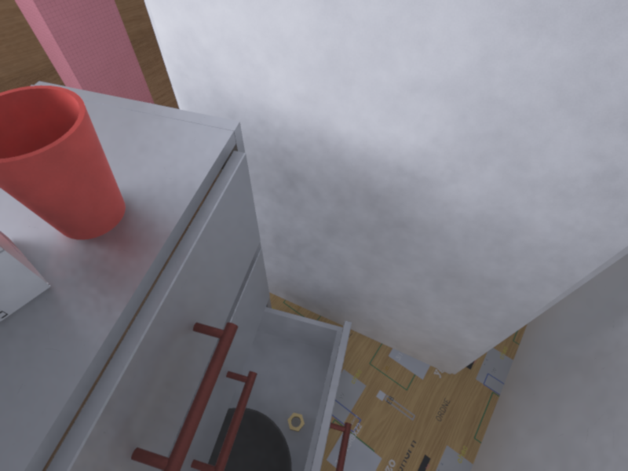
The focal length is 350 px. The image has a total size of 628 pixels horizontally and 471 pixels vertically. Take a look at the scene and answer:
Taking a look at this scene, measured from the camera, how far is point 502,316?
473mm

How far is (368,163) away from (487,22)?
0.163 m

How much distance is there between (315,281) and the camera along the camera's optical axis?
0.637 m

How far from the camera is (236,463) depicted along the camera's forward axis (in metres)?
0.577

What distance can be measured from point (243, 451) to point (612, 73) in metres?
0.662

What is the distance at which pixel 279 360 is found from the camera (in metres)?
0.676

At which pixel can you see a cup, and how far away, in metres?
(60, 169), 0.193 metres

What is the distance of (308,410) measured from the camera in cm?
62.9

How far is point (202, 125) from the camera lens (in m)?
0.321

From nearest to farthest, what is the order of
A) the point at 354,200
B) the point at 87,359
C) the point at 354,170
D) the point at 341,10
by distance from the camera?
1. the point at 87,359
2. the point at 341,10
3. the point at 354,170
4. the point at 354,200

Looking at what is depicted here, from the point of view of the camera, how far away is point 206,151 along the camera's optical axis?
0.988ft

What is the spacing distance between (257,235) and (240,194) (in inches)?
3.76

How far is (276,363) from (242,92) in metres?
0.496

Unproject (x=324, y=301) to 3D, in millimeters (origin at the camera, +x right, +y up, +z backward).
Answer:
(21, -129, -687)

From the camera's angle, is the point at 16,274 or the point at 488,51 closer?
the point at 16,274

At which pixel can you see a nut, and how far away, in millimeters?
(300, 418), 609 millimeters

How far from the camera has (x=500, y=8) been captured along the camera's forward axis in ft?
0.742

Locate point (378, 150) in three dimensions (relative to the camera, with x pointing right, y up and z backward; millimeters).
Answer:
(65, 85, -353)
